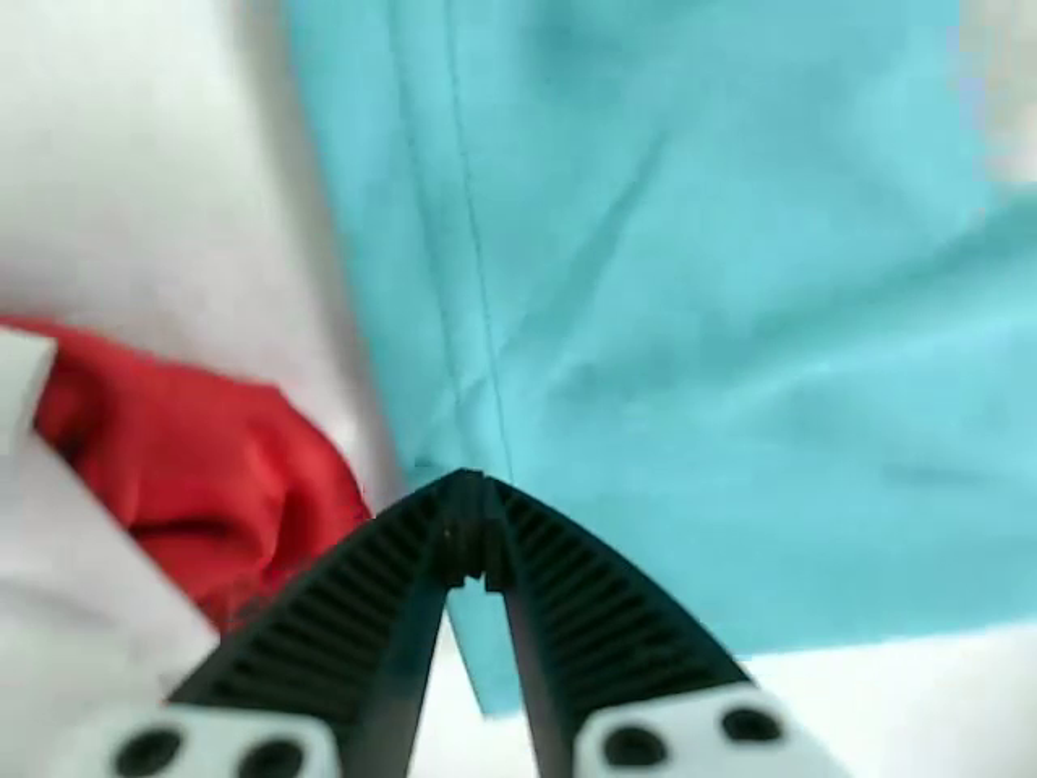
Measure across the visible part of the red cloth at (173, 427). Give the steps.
Actual size ≈ 3.1 cm
Endpoints: (97, 497), (227, 378)
Size in the image = √((227 − 97)² + (497 − 378)²) = 176 px
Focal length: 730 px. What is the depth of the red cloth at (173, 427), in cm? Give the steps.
Depth = focal length × actual size ÷ size in the image = 730 × 3.1 ÷ 176 = 12.9 cm
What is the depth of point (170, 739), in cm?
7.3
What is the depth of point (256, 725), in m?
0.073
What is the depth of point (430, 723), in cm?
19.7
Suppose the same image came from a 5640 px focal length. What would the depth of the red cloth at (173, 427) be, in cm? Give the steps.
Depth = focal length × actual size ÷ size in the image = 5640 × 3.1 ÷ 176 = 99.3 cm
